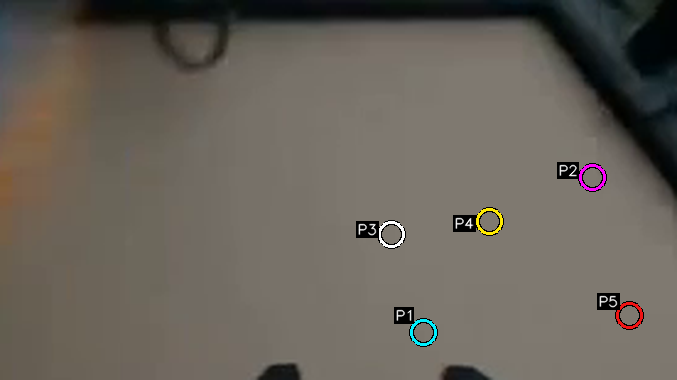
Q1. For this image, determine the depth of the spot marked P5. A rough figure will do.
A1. 415 mm

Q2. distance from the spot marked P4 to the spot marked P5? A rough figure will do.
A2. 87 mm

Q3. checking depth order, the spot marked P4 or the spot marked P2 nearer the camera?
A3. The spot marked P4

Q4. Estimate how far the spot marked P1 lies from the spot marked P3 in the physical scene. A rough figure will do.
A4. 53 mm

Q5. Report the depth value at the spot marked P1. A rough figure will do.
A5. 348 mm

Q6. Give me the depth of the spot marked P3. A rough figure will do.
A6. 379 mm

